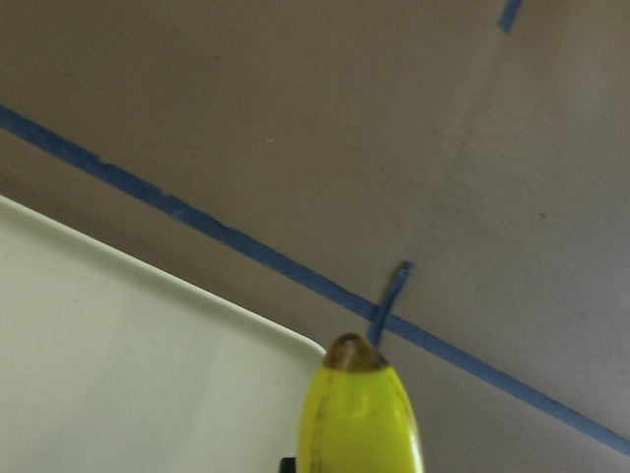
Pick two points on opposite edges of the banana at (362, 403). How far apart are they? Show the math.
Actual size ≈ 3.0 cm
Endpoints: (305, 403), (409, 403)
Apparent size = 409 − 305 = 104 px
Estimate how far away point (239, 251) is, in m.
0.24
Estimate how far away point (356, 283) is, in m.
0.26
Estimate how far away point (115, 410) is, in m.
0.22
